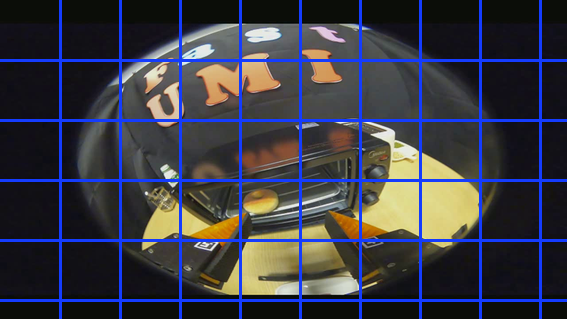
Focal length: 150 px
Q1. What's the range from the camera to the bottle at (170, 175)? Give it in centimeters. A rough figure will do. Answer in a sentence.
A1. The depth is 40 cm.

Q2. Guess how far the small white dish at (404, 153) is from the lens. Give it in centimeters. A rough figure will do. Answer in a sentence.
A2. I'd say 41 cm.

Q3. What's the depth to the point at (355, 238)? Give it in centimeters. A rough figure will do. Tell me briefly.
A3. 8 cm.

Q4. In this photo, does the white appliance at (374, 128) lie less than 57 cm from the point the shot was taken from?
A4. yes

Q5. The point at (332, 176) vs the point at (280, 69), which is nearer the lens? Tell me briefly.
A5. The point at (332, 176), by the look of it.

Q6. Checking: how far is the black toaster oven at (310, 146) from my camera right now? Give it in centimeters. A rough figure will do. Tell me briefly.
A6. Looks like 22 cm.

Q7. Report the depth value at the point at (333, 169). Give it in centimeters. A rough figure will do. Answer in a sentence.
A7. The camera is 27 cm from the point at (333, 169).

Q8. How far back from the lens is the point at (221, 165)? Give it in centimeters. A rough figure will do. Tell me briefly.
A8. 24 cm from the camera.

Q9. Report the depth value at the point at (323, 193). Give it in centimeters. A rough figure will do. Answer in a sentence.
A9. I'd estimate 27 cm.

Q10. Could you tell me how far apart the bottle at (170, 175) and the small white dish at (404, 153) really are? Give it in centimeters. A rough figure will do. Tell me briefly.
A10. Around 87 cm, point to point.

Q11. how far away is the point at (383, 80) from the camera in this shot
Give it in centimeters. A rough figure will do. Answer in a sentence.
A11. That's 56 cm.

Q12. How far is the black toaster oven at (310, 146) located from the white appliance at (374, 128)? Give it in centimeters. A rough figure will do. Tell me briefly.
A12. Somewhere around 27 cm.

